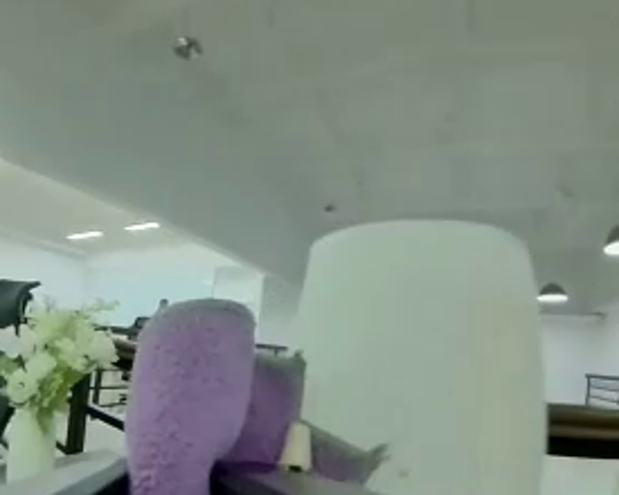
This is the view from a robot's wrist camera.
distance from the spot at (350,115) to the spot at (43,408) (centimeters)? Roughly 369.1 cm in a straight line.
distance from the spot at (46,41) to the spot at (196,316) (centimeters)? Roughly 298.0 cm in a straight line.
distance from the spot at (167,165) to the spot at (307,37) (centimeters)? Roughly 172.6 cm in a straight line.
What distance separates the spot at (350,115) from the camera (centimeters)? Maybe 356.7 cm.
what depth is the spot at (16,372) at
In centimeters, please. It's 28.2 cm away.
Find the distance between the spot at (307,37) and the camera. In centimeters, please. Maybe 274.1 cm.
